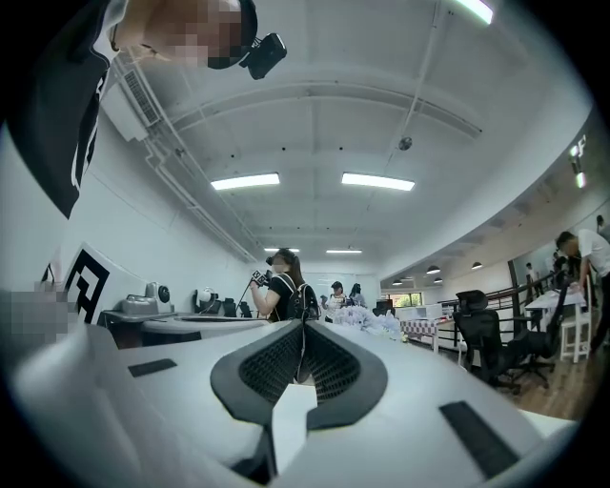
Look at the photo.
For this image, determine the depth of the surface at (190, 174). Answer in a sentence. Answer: In this image, the depth of the surface at (190, 174) is roughly 8 ft.
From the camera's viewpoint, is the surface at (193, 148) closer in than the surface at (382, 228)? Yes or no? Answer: Yes
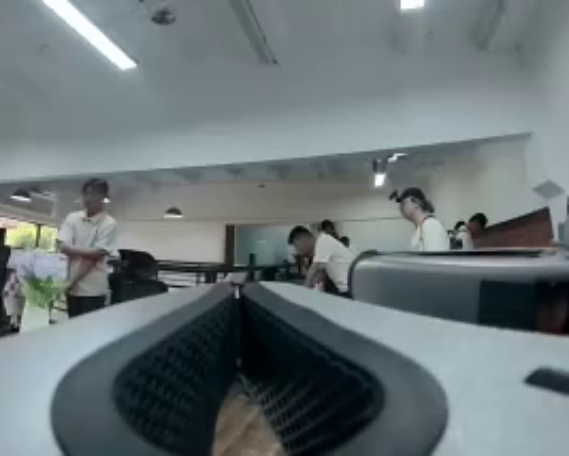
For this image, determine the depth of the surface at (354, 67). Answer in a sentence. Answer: In this image, the depth of the surface at (354, 67) is roughly 11 ft.
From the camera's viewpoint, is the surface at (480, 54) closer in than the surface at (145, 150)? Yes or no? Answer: Yes
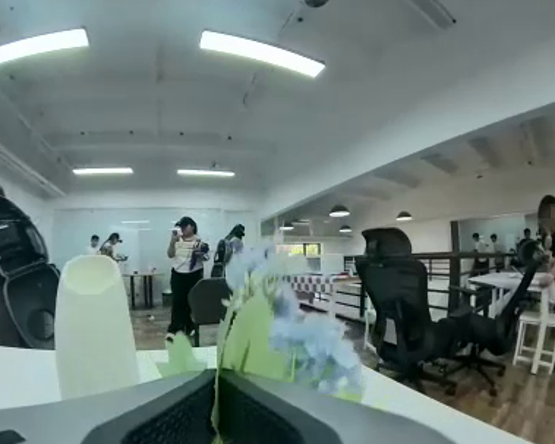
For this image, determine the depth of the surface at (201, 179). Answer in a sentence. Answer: In this image, the depth of the surface at (201, 179) is roughly 18 ft.
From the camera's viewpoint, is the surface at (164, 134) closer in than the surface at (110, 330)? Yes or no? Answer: No
